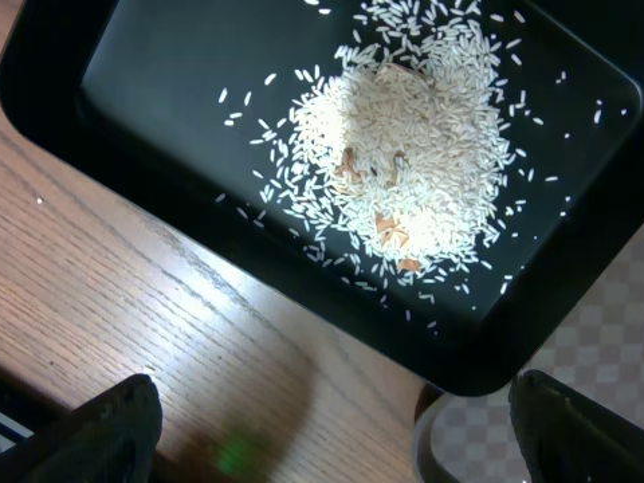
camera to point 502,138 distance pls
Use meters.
0.217 meters
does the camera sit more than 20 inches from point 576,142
No
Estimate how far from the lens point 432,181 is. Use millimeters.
221 millimeters
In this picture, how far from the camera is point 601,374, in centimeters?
24.8 centimeters
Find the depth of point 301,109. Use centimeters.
21.8 centimeters
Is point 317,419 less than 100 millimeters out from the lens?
No
